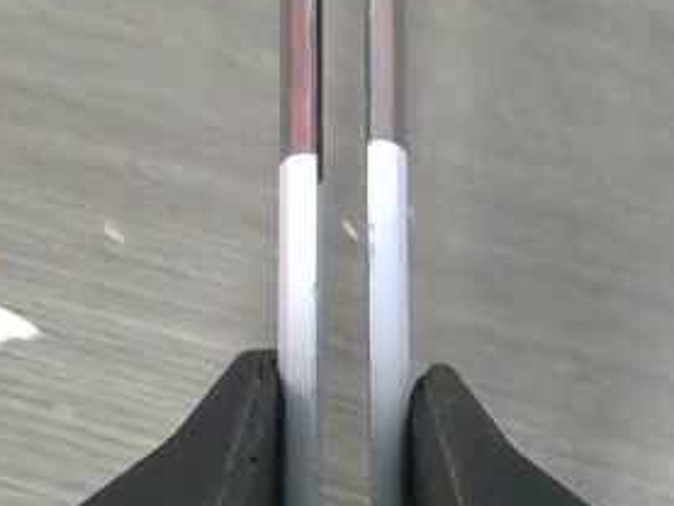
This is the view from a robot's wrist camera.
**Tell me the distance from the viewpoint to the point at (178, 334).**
~199 millimeters.

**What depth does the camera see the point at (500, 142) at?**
~202 millimeters.

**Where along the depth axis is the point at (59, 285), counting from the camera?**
~201 millimeters.

